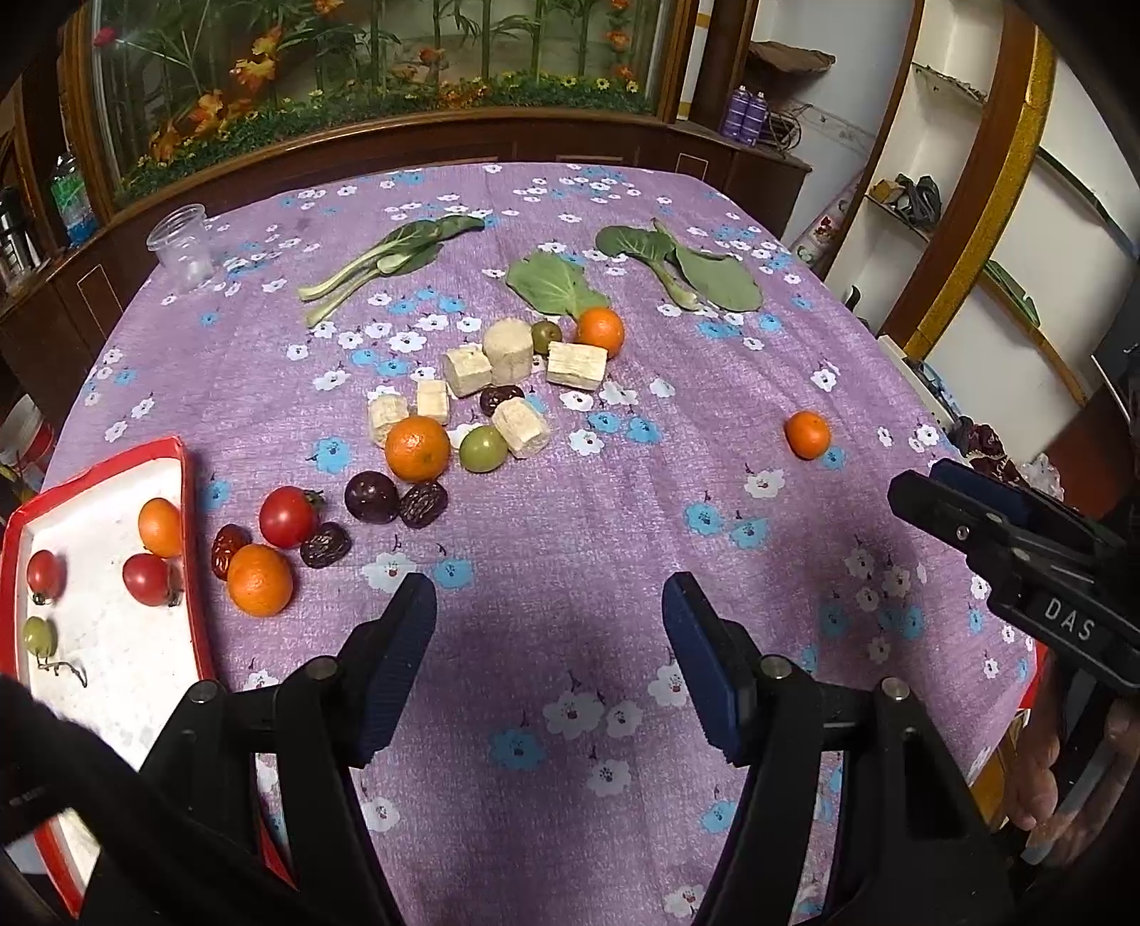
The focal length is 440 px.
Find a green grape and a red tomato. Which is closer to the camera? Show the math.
Green grape: at (484, 448), depth ~ 23.2 cm
Red tomato: at (286, 518), depth ~ 19.1 cm
Depths: 19.1 < 23.2
Closer to the camera: red tomato
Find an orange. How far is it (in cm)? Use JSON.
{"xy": [258, 580], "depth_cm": 16.7}
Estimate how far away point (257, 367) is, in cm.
28.0
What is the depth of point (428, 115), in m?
0.90
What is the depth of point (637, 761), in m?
0.16
